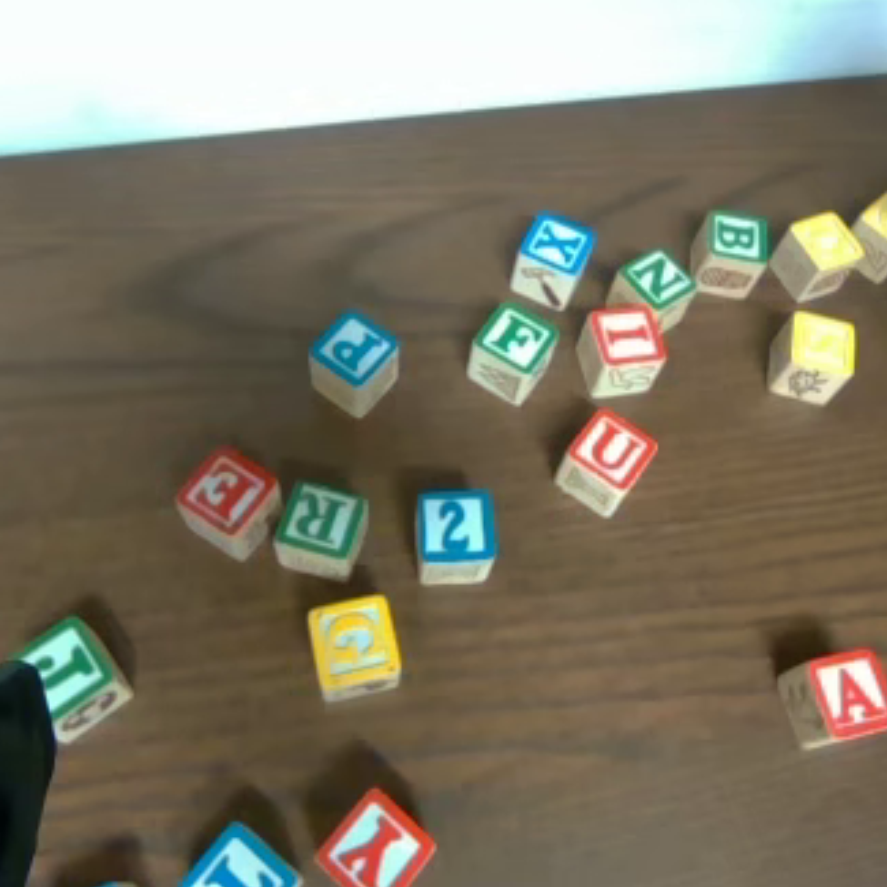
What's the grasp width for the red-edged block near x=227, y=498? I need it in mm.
38 millimetres
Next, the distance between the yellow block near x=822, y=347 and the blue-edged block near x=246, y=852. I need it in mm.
319 millimetres
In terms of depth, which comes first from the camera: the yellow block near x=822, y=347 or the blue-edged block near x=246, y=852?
the blue-edged block
